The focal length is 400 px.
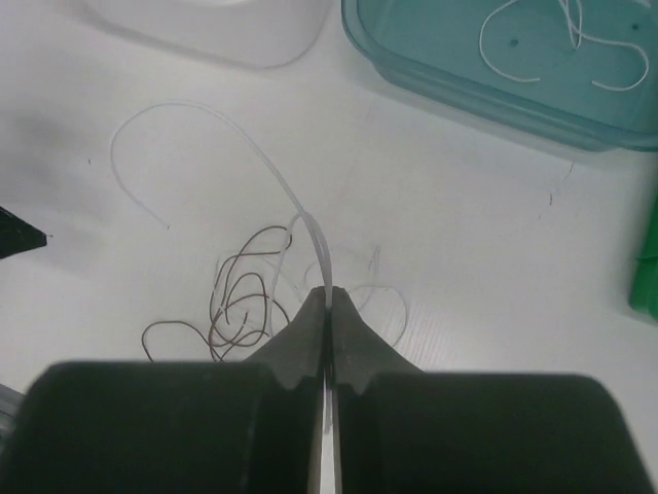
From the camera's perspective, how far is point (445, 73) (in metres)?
0.378

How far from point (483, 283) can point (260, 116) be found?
31.4cm

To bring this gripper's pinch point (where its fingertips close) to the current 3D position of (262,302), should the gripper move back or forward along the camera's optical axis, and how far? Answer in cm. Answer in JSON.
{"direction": "forward", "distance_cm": 28.9}

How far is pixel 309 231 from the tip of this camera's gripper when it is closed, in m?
0.291

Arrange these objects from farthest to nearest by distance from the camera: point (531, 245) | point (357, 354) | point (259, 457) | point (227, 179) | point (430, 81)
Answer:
point (227, 179) > point (531, 245) > point (430, 81) > point (357, 354) > point (259, 457)

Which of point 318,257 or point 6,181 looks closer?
point 318,257

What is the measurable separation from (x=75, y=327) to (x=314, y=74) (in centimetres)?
39.9

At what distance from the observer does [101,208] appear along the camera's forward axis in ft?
1.529

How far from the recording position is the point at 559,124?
36.5 cm

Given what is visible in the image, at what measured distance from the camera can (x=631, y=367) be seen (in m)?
0.402

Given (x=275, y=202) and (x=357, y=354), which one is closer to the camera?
(x=357, y=354)

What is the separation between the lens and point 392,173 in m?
0.449

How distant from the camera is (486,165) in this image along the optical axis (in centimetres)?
44.3

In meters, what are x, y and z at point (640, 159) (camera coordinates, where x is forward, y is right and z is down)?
(0.431, 0.336, -0.101)

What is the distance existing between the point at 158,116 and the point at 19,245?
214mm

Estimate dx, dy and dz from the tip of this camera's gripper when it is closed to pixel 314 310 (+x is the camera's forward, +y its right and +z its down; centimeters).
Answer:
(-3.3, -0.3, -0.1)

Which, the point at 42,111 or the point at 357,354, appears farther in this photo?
the point at 42,111

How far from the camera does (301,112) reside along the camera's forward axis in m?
0.467

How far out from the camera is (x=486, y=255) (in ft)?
1.406

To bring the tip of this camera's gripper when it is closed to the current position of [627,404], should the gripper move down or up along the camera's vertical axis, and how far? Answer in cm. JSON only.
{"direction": "down", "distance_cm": 13.5}

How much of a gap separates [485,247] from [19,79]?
0.601m

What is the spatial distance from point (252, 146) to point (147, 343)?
9.85 inches

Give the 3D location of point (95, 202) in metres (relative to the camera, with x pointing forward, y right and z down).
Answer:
(0.468, -0.276, -0.059)

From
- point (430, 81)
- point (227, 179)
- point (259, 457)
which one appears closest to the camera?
point (259, 457)

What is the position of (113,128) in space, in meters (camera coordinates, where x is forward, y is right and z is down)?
(0.481, -0.262, -0.150)

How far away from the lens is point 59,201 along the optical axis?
0.471 metres

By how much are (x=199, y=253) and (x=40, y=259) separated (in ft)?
0.629
